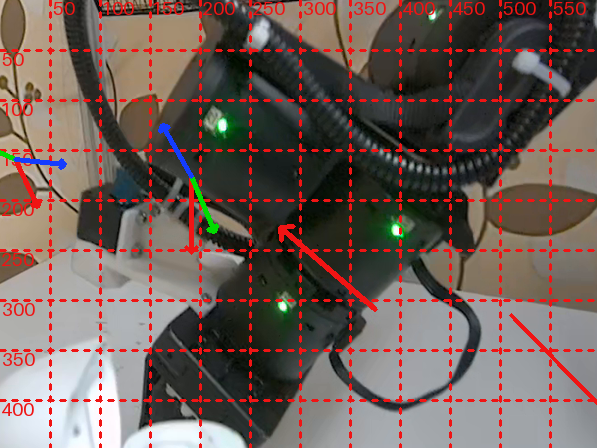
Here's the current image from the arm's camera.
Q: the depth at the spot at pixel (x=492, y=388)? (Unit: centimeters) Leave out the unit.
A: 53.5
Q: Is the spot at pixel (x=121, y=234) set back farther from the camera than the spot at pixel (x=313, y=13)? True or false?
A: false
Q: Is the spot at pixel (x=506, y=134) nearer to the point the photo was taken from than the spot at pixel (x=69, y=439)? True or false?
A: false
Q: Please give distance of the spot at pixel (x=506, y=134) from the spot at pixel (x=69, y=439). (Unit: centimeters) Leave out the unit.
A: 21.4
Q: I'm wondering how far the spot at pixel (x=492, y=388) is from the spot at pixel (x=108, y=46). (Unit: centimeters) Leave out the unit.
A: 67.5
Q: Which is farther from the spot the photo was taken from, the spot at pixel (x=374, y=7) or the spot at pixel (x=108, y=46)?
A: spot at pixel (x=108, y=46)
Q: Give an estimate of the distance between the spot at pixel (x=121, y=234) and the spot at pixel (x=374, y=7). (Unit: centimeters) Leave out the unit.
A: 50.2
